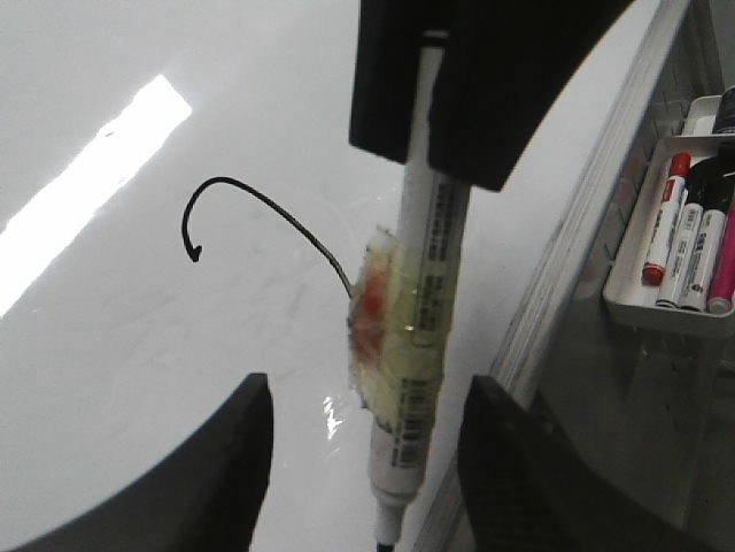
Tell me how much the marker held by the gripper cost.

Can't tell from the photo.

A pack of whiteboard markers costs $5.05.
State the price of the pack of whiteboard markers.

The pack of whiteboard markers costs $5.05.

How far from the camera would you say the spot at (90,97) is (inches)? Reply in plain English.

10.0 in from the camera.

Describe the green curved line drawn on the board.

The curved line on the board is black, not green.

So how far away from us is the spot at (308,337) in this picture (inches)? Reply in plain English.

That's 9.3 in.

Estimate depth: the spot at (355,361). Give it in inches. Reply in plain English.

I'd estimate 5.8 in.

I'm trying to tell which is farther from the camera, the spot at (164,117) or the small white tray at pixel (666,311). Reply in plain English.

The farther one is the small white tray at pixel (666,311).

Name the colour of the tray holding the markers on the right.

The tray is white.

